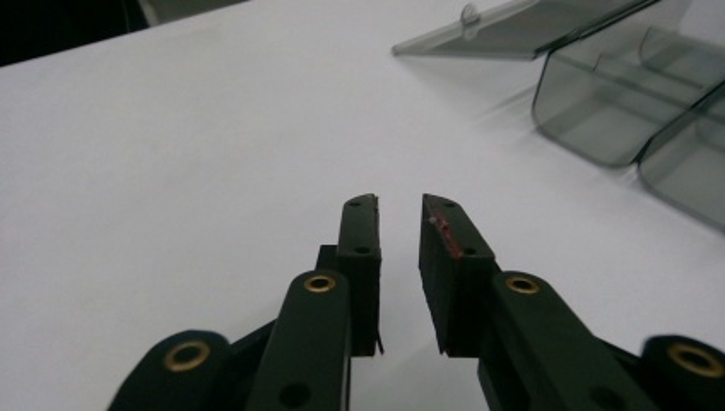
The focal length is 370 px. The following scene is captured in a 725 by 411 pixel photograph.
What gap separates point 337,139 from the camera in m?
0.220

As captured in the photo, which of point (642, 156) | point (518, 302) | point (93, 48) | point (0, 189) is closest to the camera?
point (518, 302)

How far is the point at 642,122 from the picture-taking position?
0.218 m

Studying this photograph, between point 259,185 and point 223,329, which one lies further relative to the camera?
point 259,185

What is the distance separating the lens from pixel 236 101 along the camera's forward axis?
25.2 cm

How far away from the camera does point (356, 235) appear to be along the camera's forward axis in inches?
3.27

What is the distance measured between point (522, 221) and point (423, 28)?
21.7cm

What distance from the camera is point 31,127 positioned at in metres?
0.240

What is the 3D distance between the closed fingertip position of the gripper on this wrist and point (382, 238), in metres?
0.057

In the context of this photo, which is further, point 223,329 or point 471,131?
point 471,131

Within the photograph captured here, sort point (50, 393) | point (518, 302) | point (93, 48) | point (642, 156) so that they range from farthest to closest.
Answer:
point (93, 48) → point (642, 156) → point (50, 393) → point (518, 302)

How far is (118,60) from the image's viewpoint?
0.299m

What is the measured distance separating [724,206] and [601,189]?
0.170 ft

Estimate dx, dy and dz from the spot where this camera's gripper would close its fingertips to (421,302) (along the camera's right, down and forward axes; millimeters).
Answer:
(14, 31, 35)

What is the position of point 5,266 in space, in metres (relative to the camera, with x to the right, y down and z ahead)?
(-0.163, 0.028, 0.168)

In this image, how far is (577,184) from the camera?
188mm

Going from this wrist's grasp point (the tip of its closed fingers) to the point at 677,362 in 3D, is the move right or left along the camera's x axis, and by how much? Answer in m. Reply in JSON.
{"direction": "right", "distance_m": 0.038}

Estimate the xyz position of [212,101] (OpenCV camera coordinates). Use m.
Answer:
(-0.102, -0.071, 0.253)

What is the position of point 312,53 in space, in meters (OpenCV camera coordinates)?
(-0.040, -0.120, 0.294)

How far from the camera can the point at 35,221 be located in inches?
7.30

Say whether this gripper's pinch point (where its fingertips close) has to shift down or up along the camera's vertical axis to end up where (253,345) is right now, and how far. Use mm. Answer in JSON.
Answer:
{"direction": "down", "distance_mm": 17}

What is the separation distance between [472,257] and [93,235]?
18.5 cm

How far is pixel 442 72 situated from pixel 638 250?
16.9 cm

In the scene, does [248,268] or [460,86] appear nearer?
[248,268]

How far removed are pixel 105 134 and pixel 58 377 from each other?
0.154 metres

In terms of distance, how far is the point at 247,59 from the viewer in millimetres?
293

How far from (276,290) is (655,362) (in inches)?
5.05
